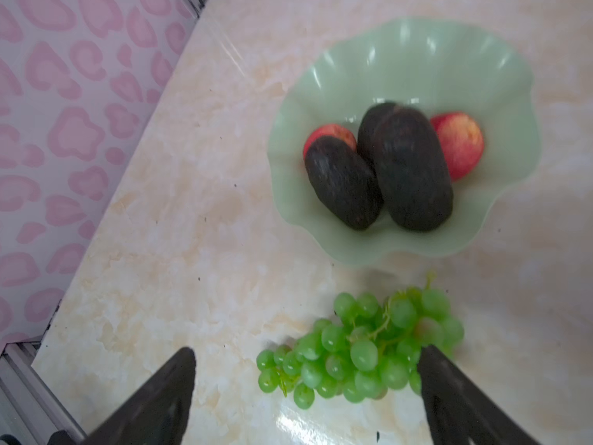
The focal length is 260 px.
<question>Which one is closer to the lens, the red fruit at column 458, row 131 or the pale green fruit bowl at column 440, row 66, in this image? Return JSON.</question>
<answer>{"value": "red fruit"}</answer>
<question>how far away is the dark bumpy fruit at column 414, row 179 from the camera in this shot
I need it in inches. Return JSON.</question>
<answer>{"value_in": 6.9}</answer>
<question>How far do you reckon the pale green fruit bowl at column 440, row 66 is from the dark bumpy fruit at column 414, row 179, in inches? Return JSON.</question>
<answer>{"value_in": 5.7}</answer>
